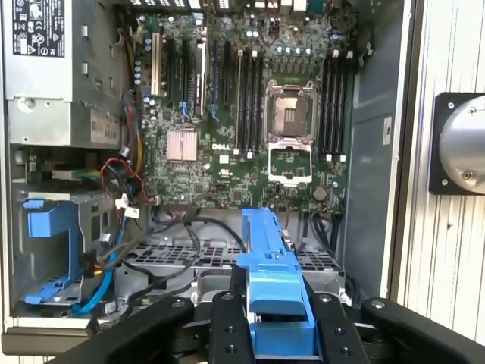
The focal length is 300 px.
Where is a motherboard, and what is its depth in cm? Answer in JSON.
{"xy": [245, 91], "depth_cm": 43.5}
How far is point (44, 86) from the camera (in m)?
0.29
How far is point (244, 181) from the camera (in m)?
0.45
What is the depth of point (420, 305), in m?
0.50
